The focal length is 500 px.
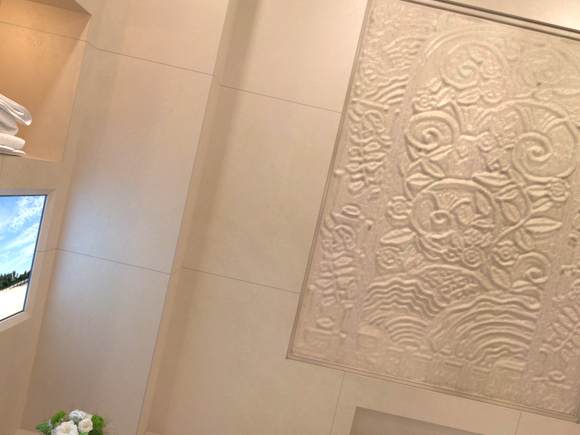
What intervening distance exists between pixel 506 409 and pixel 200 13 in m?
1.68

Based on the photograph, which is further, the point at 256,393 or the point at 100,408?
the point at 256,393

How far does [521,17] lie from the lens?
1699 millimetres

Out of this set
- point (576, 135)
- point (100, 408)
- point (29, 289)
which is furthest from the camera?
point (576, 135)

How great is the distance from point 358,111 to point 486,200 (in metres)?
0.55

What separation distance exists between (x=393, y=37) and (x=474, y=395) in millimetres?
1291

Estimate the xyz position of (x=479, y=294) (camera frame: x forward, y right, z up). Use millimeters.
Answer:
(1781, 672, -274)

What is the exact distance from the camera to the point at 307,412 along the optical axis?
1.77m

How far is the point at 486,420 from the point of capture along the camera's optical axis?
1.77 metres

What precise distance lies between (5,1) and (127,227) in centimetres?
75

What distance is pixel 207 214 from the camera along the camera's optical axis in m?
1.74

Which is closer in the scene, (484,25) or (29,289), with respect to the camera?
(29,289)

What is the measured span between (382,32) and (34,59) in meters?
1.11

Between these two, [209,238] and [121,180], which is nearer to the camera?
[121,180]

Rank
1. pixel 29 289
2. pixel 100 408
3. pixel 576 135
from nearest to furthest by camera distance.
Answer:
pixel 29 289
pixel 100 408
pixel 576 135

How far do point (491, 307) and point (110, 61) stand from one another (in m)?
1.52

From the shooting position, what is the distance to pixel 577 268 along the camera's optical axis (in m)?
1.77

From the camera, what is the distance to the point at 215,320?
176 cm

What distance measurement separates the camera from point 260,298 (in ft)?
5.75

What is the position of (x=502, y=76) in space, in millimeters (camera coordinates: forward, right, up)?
(1734, 734, 486)

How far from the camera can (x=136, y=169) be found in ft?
5.18

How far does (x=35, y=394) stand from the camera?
1.62 m

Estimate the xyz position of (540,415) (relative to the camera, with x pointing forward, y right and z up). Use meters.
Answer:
(1.79, 0.89, -0.70)
